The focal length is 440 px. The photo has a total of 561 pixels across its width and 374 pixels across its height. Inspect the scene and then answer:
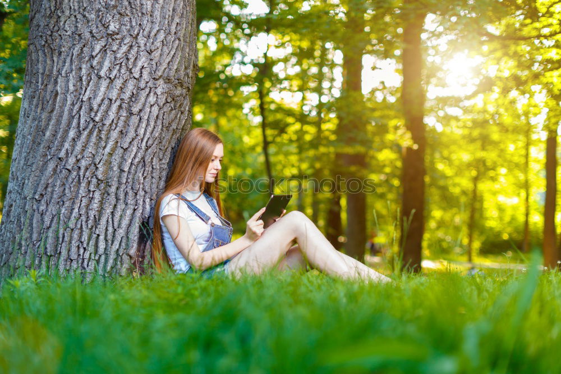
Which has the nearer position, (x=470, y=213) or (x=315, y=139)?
(x=315, y=139)

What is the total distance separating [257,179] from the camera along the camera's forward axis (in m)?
10.5

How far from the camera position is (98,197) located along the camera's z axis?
311 centimetres

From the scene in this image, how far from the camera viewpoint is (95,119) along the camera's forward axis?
3.13 metres

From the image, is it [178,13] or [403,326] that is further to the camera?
[178,13]

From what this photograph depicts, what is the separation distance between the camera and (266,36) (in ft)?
23.4

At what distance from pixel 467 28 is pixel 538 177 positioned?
15.3 metres

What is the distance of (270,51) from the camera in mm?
7625

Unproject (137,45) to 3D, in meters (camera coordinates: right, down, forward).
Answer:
(-1.07, -1.06, 3.27)

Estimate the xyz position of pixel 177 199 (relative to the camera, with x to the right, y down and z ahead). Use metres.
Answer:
(-0.79, 0.09, 3.35)

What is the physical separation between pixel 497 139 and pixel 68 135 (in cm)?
1162

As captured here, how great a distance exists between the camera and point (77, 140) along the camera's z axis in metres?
3.10

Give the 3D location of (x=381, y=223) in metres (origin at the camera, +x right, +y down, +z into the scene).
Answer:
(4.24, 1.52, 18.23)

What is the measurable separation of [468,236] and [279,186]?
37.3ft

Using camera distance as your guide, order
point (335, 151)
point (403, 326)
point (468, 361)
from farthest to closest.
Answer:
1. point (335, 151)
2. point (403, 326)
3. point (468, 361)

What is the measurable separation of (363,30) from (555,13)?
2395 millimetres

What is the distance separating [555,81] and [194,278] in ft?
16.1

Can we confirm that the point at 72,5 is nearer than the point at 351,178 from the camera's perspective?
Yes

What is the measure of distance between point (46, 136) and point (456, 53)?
530 cm

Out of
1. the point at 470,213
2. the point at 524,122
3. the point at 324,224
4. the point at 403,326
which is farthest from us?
the point at 470,213

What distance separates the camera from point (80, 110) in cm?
312

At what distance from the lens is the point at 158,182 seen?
11.3ft

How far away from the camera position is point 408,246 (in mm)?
7438
